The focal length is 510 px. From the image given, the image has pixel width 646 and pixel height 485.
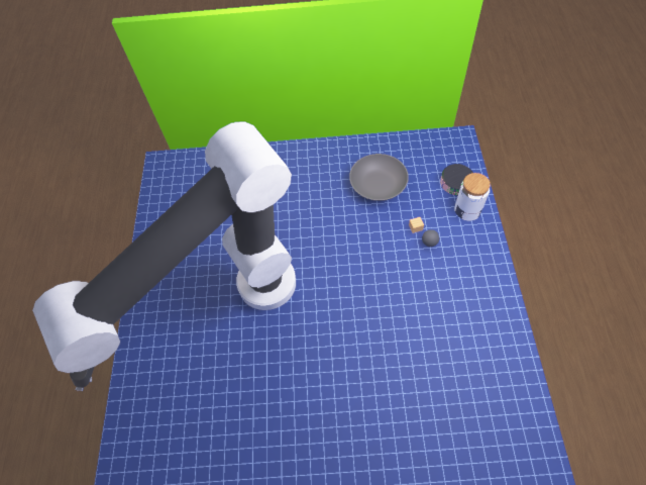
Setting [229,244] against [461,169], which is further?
[461,169]

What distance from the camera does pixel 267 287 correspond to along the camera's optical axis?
1.175 m

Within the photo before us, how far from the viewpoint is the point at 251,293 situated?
1199 millimetres

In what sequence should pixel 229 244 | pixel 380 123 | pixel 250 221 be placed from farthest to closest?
pixel 380 123 → pixel 229 244 → pixel 250 221

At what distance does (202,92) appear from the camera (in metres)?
1.555

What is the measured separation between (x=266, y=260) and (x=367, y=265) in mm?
312

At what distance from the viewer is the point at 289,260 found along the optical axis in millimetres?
1099

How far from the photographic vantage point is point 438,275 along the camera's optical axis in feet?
4.054

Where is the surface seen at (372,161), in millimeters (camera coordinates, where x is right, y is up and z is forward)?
(137, 222, 1400)

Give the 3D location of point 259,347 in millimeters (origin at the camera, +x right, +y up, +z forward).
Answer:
(-144, -238, 1167)

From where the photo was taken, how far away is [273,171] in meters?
0.845

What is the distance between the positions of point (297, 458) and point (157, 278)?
0.472m

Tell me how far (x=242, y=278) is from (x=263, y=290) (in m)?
0.070

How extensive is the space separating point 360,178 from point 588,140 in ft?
5.536

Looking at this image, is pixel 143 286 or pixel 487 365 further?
pixel 487 365

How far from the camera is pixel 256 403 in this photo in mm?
1102

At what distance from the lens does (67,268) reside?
230.6cm

